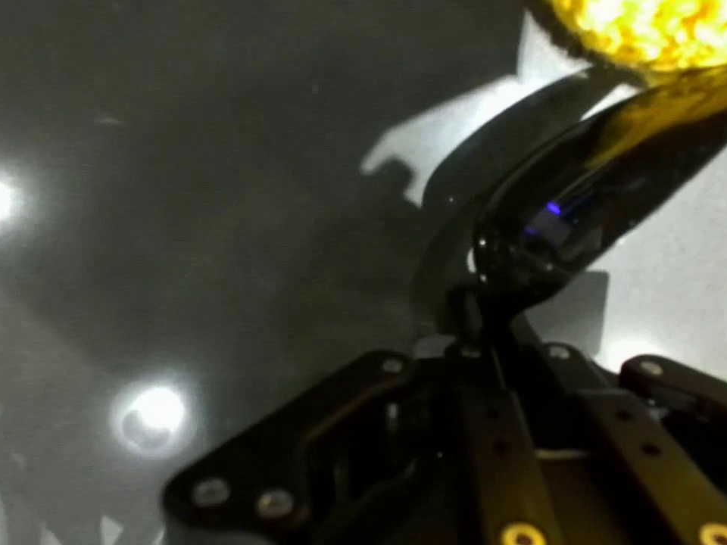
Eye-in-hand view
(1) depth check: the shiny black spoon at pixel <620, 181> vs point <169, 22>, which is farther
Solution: Point <169, 22>, I'd say.
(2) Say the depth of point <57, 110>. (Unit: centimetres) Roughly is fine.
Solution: Approximately 16cm.
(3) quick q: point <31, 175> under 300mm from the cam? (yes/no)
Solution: Yes
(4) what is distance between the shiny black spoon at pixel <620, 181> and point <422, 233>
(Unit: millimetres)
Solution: Approximately 64mm.
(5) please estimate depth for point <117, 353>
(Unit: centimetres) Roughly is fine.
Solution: That's 18cm.
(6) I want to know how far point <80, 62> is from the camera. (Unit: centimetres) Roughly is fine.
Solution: Approximately 16cm.
